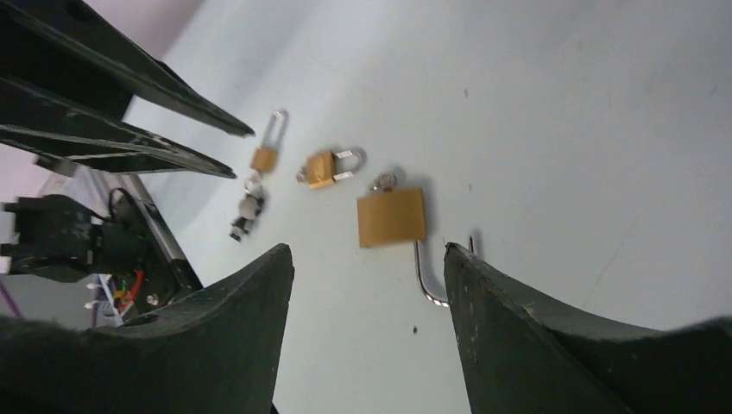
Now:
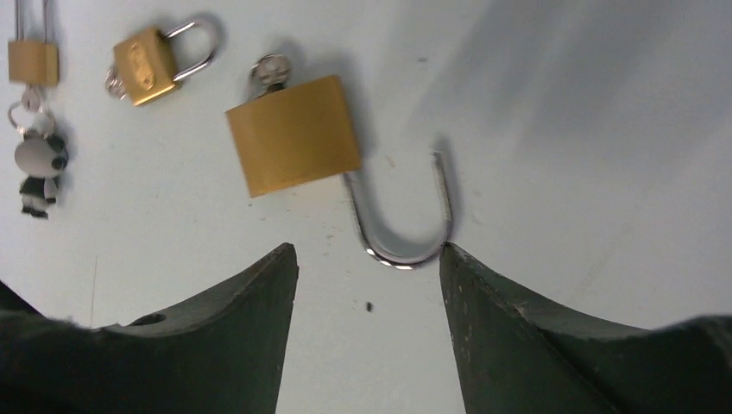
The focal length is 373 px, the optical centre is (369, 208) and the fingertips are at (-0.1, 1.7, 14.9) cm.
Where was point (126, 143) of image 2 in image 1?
[297, 208]
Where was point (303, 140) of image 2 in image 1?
[395, 219]
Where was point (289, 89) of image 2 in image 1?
[394, 191]
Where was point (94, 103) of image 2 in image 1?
[287, 184]
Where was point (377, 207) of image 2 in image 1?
[431, 265]
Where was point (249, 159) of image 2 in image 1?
[364, 225]
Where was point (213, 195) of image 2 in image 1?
[337, 245]
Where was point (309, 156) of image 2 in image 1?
[396, 229]
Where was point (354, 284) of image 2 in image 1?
[408, 313]
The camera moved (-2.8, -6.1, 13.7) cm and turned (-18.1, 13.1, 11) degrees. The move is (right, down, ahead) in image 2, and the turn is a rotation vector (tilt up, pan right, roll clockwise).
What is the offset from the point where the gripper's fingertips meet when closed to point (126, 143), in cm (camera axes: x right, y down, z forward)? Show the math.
Same point in image 1: (297, 208)
Lens distortion: small
Corrected for the turn = (297, 208) rotated by (18.1, -13.1, -11) degrees = (186, 107)
Disparity in x = 186 - 126 = 60 px
Pixels from centre = 186 - 369 = -183 px
Depth = (focal length × move right - pixels from centre × move ahead) / disparity = (373 × (-2.8) - (-183) × 13.7) / 60 = (-1044.4 - (-2507.1)) / 60 = 1462.7 / 60 = 24.4 cm
Right of the camera = (x - centre x) × depth / focal length = (126 - 369) × 24.4 / 373 = -15.9 cm
Down from the camera = (y - centre y) × depth / focal length = (143 - 208) × 24.4 / 373 = -4.3 cm
From the fingertips = (right, down, depth) - fingertips = (-15.9, -4.3, 24.4) - (-0.1, 1.7, 14.9) = (-15.8, -6.0, 9.5) cm
Would the fingertips close on that exact spot? no
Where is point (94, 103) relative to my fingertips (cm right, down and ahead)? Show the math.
Same point in image 1: (287, 184)
Lens distortion: small
Corrected for the turn = (287, 184) rotated by (18.1, -13.1, -11) degrees = (165, 80)
Disparity in x = 165 - 94 = 71 px
Pixels from centre = 165 - 369 = -204 px
Depth = (focal length × move right - pixels from centre × move ahead) / disparity = (373 × (-2.8) - (-204) × 13.7) / 71 = (-1044.4 - (-2794.8)) / 71 = 1750.4 / 71 = 24.7 cm
Right of the camera ≈ -18.5 cm
Down from the camera ≈ -7.1 cm
From the fingertips = (right, down, depth) - fingertips = (-18.5, -7.1, 24.7) - (-0.1, 1.7, 14.9) = (-18.4, -8.8, 9.8) cm
Would the fingertips close on that exact spot? no
